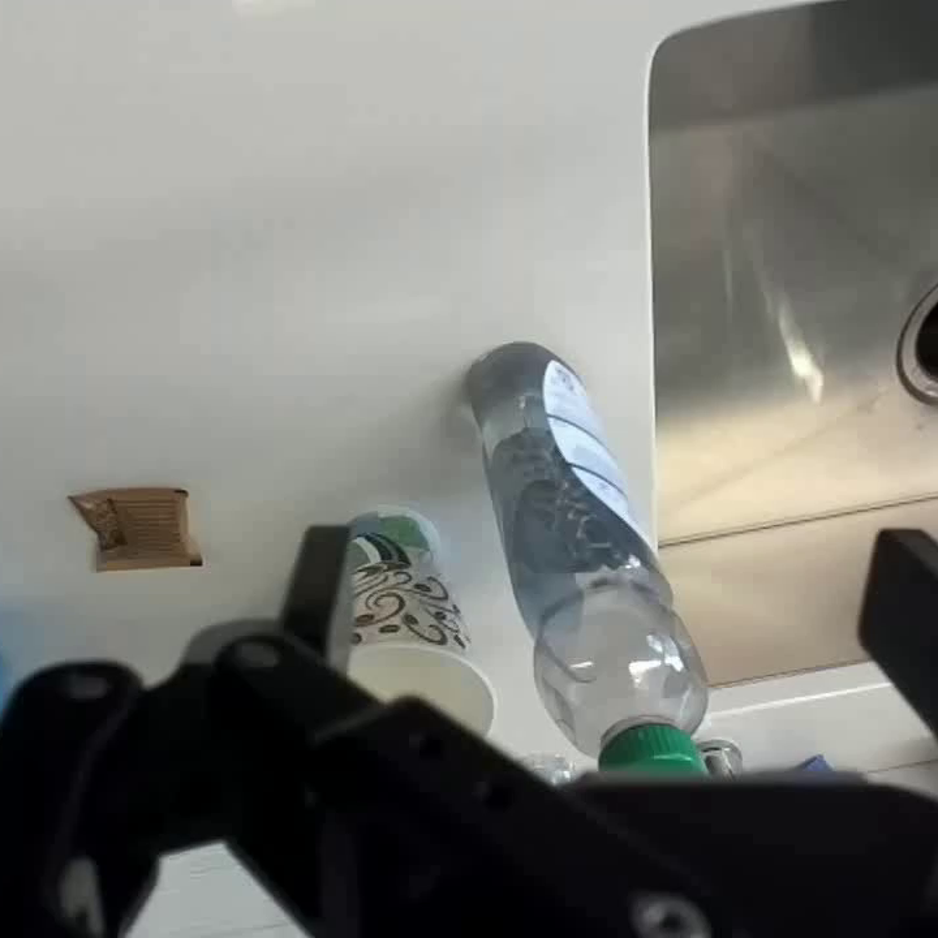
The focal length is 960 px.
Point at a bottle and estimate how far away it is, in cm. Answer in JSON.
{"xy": [619, 668], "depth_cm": 29.9}
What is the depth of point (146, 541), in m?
0.478
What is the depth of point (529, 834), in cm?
8.1
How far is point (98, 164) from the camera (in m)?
0.371
